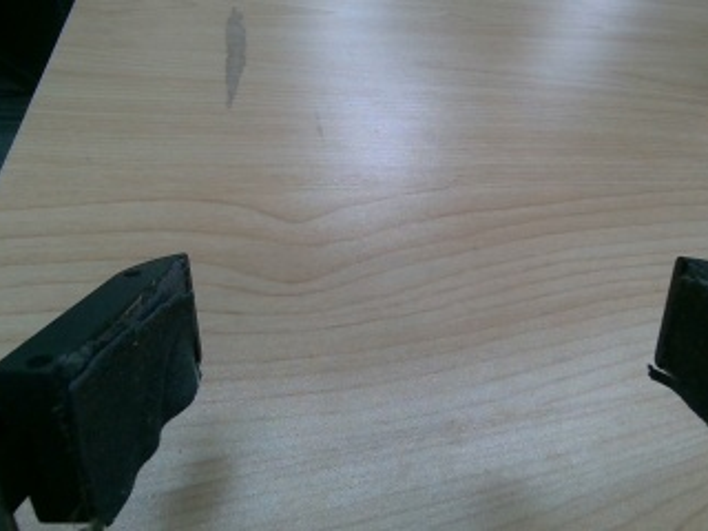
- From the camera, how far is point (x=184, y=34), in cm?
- ~22.7cm.
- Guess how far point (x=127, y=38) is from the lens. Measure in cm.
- ~21.8cm.
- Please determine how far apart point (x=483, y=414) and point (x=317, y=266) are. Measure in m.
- ~0.064m.
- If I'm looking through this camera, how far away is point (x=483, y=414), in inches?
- ~4.8in.
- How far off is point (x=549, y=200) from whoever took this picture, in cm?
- ~18.1cm.
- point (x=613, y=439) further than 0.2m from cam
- No.
